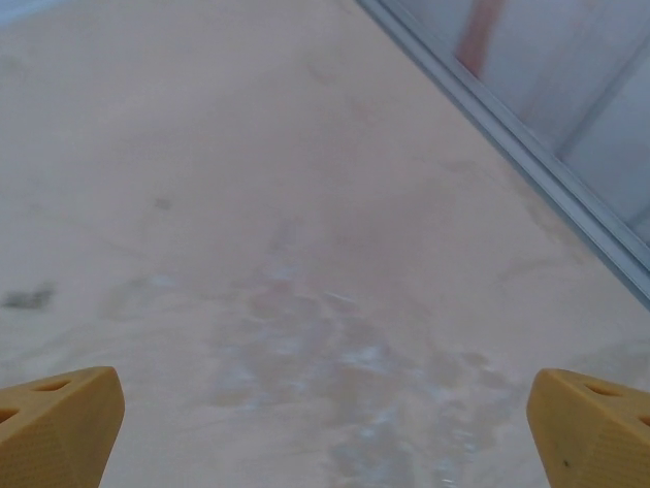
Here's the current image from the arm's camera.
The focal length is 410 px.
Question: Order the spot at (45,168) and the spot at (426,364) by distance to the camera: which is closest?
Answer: The spot at (426,364)

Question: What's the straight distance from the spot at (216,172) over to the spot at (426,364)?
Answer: About 188 millimetres

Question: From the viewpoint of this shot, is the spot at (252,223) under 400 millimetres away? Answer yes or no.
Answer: Yes

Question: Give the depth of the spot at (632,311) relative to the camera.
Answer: About 237 millimetres

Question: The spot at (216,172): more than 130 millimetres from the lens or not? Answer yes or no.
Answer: Yes

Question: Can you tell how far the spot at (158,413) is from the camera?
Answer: About 224 millimetres

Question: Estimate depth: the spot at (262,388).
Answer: About 227 millimetres

